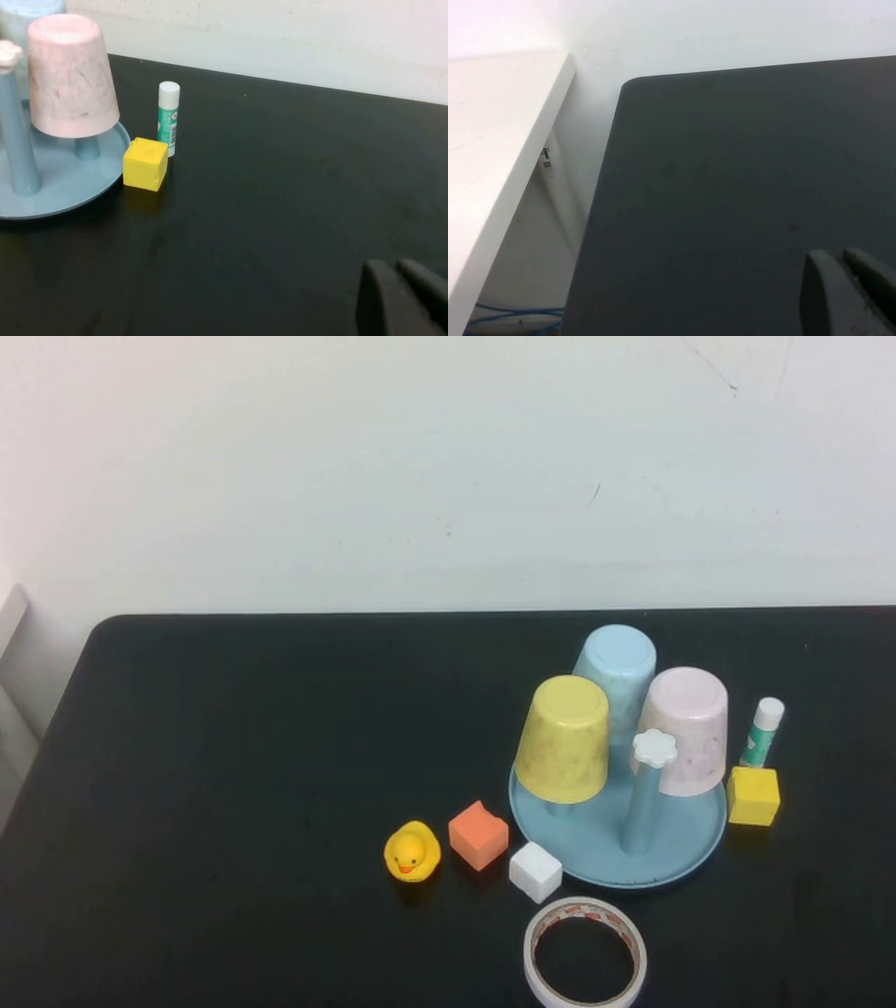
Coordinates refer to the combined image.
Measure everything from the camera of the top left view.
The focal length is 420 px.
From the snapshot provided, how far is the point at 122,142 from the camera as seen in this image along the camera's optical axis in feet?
1.406

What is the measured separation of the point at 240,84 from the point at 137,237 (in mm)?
283

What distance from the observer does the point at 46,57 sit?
11.94 inches

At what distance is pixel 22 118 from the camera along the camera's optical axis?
32.5 cm

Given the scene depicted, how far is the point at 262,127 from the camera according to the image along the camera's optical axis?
1.606ft

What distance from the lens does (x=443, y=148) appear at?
51.0 cm

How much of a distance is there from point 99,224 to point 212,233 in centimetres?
9.3

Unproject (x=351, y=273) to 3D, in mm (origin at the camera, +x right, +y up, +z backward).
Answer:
(109, -83, -352)

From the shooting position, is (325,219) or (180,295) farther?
(325,219)

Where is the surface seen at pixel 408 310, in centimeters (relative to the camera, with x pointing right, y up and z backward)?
(3.8, -2.8, -8.6)

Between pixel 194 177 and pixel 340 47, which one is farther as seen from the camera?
pixel 340 47

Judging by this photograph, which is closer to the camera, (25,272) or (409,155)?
(25,272)

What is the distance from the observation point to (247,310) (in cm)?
31.2

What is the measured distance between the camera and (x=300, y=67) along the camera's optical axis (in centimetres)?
57.5

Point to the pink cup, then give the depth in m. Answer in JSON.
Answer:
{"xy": [71, 78], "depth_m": 0.311}

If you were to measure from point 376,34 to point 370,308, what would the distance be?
1.679 feet

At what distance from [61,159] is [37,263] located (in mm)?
113

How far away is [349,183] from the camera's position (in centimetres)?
43.6
